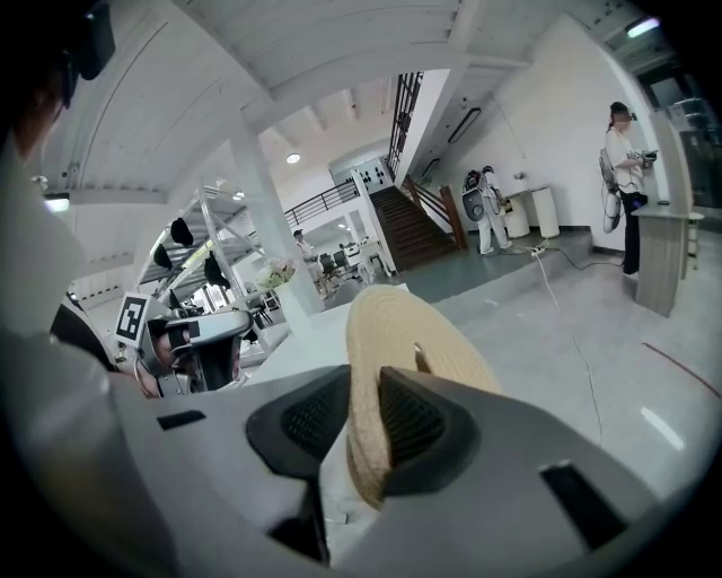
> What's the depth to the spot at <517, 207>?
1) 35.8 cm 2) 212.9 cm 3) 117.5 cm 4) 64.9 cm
2
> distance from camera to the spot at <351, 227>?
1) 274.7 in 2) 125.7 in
1
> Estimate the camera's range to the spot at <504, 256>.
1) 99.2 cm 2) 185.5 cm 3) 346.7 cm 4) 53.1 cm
2
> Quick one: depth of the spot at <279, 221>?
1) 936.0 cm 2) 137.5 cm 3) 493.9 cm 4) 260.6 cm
2
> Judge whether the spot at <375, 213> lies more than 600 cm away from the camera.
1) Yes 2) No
2
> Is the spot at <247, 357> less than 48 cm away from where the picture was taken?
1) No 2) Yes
1
